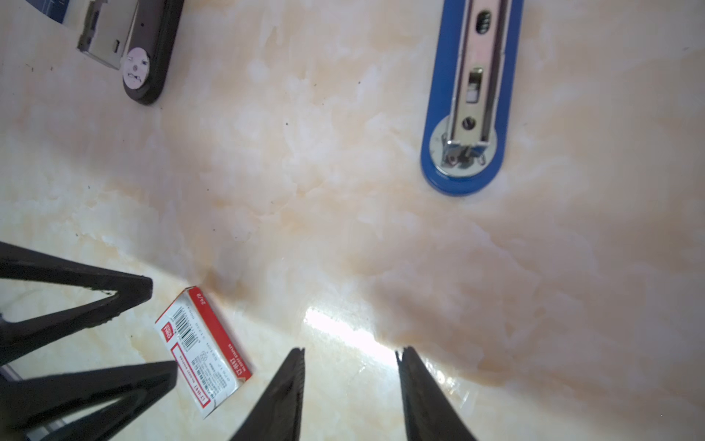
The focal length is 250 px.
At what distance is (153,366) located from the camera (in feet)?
0.361

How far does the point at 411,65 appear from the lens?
0.130m

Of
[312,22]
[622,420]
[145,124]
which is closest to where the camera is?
[622,420]

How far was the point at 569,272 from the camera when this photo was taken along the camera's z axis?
10.9 centimetres

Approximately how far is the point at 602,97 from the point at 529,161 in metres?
0.036

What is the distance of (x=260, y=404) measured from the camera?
0.221ft

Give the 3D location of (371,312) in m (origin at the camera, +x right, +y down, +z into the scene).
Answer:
(0.011, 0.048, 0.137)

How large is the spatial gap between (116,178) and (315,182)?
0.183 metres

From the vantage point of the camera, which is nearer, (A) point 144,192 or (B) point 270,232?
(B) point 270,232

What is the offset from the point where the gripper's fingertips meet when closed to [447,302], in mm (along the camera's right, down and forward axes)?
(49, -12, 30)

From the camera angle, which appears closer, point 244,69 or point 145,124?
point 244,69

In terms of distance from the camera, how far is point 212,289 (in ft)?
0.566

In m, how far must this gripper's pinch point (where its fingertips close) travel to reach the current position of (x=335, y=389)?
0.064

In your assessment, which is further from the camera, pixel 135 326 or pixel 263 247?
pixel 135 326

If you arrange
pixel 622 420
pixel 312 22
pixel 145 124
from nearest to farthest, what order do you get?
1. pixel 622 420
2. pixel 312 22
3. pixel 145 124

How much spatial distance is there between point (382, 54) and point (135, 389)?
0.621 ft

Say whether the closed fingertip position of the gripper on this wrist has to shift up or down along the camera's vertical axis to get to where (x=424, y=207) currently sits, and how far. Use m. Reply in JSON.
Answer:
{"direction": "up", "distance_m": 0.057}

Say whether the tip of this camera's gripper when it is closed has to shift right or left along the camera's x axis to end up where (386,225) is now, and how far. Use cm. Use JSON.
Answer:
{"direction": "right", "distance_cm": 2.0}

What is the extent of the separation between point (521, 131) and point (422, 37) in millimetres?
67

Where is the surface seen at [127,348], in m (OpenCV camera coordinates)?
(-0.182, 0.096, 0.200)

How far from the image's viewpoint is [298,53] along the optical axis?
151 millimetres

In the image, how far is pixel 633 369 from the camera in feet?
0.334

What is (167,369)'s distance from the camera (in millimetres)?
114

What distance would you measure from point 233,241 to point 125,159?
0.125 m

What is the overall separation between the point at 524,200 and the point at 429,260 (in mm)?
51

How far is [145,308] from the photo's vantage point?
194 millimetres

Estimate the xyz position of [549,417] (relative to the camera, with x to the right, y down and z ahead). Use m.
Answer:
(0.089, 0.082, 0.111)
